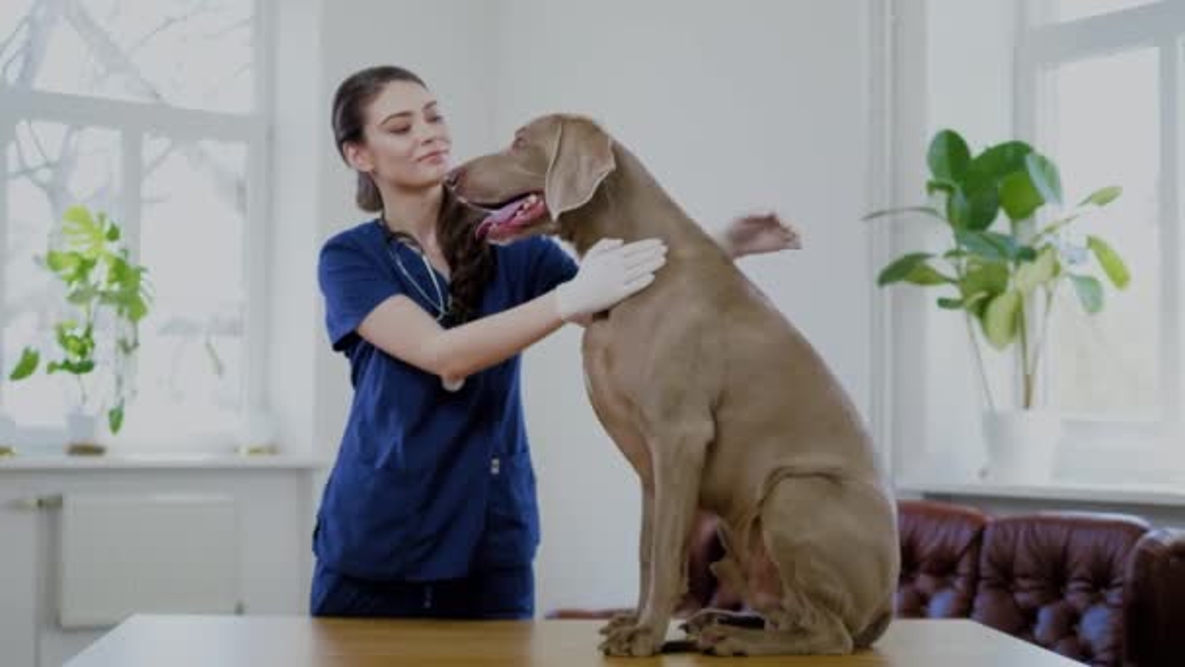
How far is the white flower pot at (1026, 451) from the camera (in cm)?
363.3
